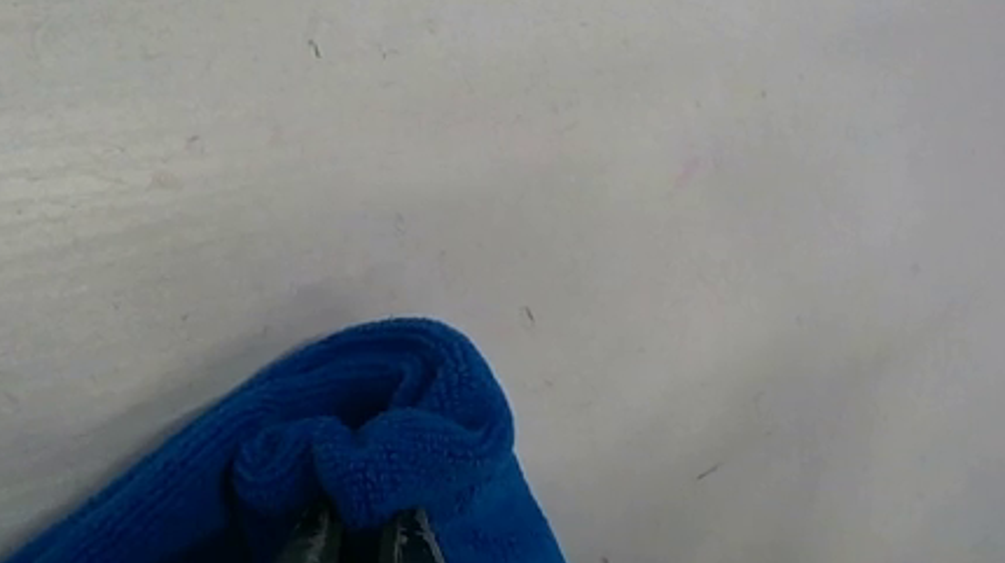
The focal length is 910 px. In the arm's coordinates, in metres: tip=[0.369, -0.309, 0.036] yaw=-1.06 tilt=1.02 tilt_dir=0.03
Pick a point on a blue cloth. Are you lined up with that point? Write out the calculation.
Blue cloth: at (384, 419)
Where the gripper would land if lowered straight down: (289, 500)
Gap right in the image ≈ -0.002 m
Gap up in the image ≈ 0.017 m
Image right, in the arm's axes = (cos(yaw), sin(yaw)) = (cos(-1.06), sin(-1.06)) = (0.489, -0.872)
Image up, in the arm's axes = (-sin(yaw), cos(yaw)) = (0.872, 0.489)
Move = gap right × image right + gap up × image up = -0.002 × (0.489, -0.872) + 0.017 × (0.872, 0.489) = (0.014, 0.010) m
Target = tip + move = (0.369, -0.309) + (0.014, 0.010) = (0.383, -0.299) m
Length of the move = √(0.014² + 0.010²) = 0.017 m
Lined up (within 0.02 m)? 0.017 < 0.02, so yes
